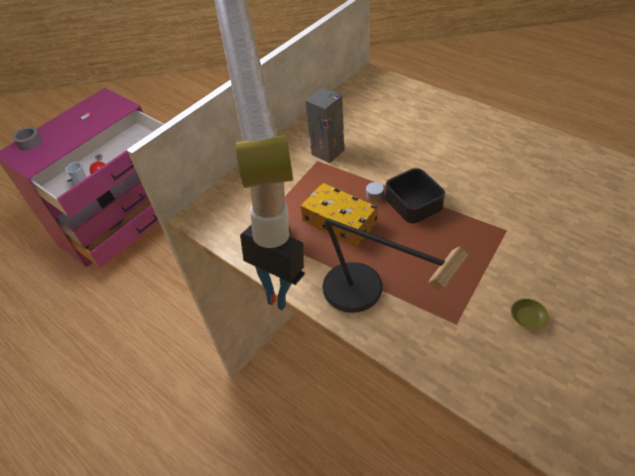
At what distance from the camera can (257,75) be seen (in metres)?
0.658

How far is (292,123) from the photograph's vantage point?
1.684 m

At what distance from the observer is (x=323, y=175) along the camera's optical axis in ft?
4.970

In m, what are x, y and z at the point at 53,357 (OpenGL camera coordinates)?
(-1.138, -0.515, -2.278)

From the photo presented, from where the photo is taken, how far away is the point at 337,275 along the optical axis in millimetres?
1257

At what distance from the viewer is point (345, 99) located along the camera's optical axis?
1746mm

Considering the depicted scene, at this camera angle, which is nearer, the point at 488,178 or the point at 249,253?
the point at 249,253

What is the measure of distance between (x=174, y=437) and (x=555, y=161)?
1640 millimetres

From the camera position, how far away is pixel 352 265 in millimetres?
1273

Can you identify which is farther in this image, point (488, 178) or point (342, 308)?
point (488, 178)

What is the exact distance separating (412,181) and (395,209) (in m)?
0.111

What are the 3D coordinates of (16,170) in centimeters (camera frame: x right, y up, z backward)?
(-124.7, 28.2, -219.2)

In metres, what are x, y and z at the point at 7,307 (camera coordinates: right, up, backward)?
(-1.448, -0.327, -2.472)

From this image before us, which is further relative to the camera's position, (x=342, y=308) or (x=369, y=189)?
(x=369, y=189)

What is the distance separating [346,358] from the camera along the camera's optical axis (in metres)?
2.170

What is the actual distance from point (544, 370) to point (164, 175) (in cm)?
100.0

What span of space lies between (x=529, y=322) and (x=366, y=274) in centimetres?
37.2

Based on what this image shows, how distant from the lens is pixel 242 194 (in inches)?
58.56

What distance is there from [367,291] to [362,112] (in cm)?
70.6

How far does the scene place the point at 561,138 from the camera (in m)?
1.541

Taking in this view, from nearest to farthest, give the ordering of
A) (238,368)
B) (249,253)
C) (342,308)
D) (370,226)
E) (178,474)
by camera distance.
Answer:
(249,253) → (342,308) → (370,226) → (178,474) → (238,368)

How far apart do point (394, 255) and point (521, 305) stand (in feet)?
1.026

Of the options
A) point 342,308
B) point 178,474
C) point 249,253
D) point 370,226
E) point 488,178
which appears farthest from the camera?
point 178,474
